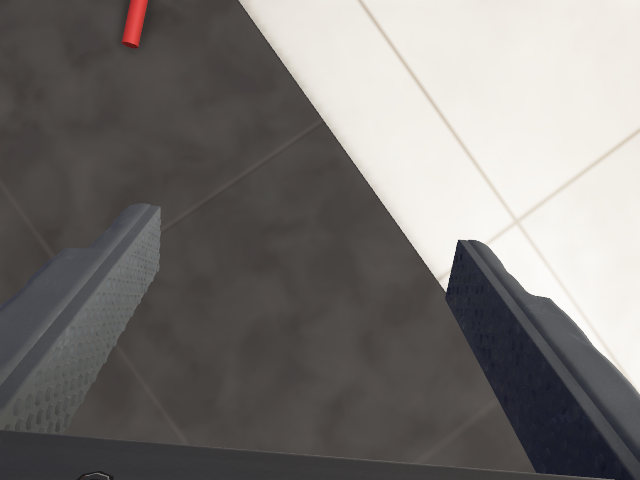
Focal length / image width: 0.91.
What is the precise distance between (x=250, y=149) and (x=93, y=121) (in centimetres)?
11.6

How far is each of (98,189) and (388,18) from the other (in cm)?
25.9

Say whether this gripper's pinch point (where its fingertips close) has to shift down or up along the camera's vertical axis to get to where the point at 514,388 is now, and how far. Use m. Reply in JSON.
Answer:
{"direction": "down", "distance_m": 0.032}

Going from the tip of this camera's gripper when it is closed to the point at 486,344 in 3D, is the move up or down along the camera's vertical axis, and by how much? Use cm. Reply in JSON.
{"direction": "down", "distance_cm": 2.5}

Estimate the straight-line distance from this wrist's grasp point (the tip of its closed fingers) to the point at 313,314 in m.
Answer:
0.232

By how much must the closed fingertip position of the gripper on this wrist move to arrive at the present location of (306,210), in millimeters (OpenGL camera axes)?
(-6, 27, -231)

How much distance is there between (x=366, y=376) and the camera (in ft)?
1.428

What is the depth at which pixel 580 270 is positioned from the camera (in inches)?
18.33

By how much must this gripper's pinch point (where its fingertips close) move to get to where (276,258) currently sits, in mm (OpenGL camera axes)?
(-28, -9, -226)

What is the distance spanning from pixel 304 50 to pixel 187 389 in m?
0.270

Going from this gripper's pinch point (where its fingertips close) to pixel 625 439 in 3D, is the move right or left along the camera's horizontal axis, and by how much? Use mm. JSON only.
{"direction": "right", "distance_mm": 60}

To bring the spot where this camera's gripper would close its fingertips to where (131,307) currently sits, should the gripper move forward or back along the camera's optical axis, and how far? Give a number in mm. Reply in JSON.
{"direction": "back", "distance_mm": 35}

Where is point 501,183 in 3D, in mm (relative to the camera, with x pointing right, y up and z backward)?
(144, 45, -464)

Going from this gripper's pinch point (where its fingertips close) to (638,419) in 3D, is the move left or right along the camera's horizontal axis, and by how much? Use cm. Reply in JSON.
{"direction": "right", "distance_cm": 6.6}

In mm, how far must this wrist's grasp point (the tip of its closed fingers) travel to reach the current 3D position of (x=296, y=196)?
234

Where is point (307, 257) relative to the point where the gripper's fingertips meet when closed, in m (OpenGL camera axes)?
(-0.005, -0.008, -0.229)

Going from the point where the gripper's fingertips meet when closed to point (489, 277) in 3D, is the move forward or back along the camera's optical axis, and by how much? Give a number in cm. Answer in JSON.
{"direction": "back", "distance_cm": 3.2}

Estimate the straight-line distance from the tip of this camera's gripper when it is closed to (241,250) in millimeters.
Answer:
230

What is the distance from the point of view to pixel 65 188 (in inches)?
16.64

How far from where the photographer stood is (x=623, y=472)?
0.101 m
